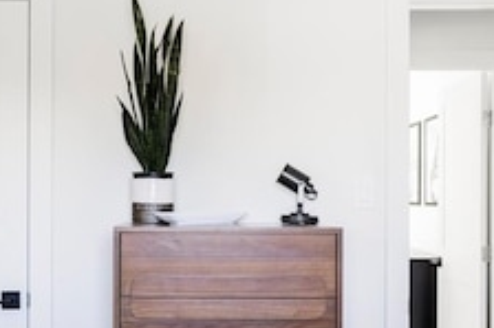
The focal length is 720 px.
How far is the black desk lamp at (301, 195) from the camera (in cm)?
258.0
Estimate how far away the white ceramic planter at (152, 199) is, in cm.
247.7
